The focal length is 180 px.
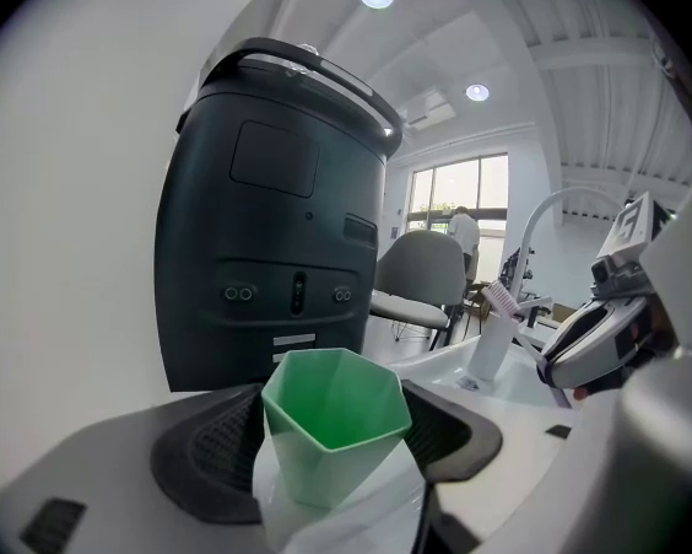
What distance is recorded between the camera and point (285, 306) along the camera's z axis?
0.35 m

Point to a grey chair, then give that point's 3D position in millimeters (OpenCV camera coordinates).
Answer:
[422,272], at (300, -22, 703)

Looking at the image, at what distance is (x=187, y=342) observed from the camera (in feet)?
0.83

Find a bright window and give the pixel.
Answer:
(461, 187)

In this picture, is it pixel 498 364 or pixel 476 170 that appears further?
pixel 476 170

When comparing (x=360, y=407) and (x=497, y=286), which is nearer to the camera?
(x=360, y=407)

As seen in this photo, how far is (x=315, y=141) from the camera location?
1.090ft

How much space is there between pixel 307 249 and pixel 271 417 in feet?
1.07

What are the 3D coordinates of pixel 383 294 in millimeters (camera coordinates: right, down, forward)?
(195, 88, 951)

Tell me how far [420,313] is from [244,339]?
0.79m

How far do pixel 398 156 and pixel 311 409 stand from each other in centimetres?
722.9

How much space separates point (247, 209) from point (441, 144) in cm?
632.0

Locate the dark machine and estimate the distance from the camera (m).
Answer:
(272, 221), 0.313 m

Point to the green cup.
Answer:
(336, 425)

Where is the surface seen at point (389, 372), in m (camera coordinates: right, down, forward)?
(0.023, 0.048, 0.086)

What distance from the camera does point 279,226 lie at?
0.32 meters

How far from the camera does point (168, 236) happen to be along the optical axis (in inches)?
9.06

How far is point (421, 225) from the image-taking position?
5.93 m

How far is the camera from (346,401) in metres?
0.10

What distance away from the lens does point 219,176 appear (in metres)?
0.25

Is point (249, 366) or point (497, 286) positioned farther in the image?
point (249, 366)
